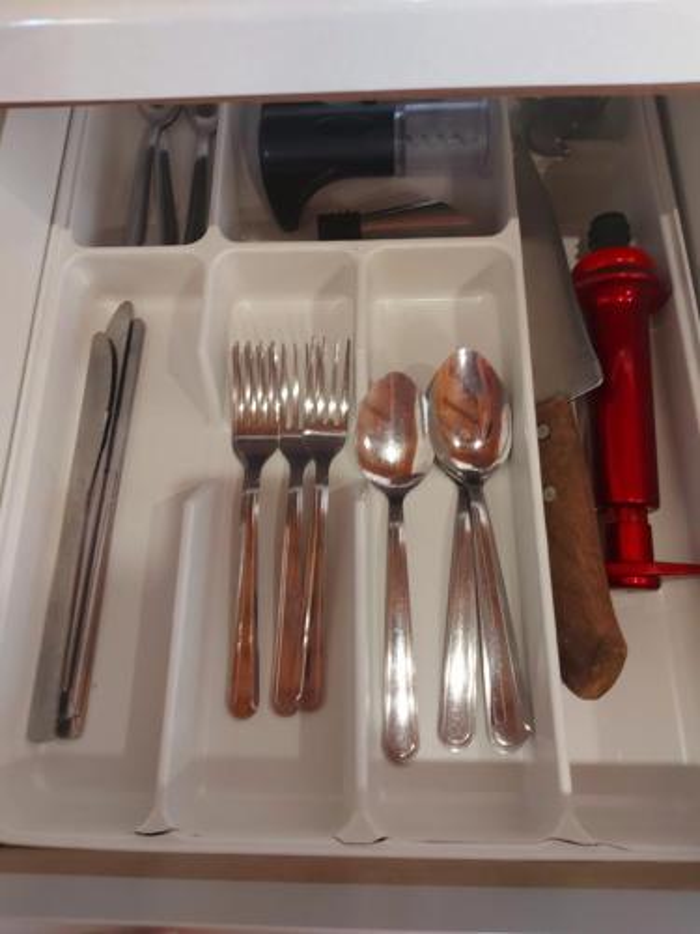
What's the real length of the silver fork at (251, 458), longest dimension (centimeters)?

19.1 cm.

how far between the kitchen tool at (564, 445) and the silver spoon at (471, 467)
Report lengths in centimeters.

4.8 cm.

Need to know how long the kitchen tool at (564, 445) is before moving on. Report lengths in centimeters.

27.2 cm.

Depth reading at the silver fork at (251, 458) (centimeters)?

51.7 cm.

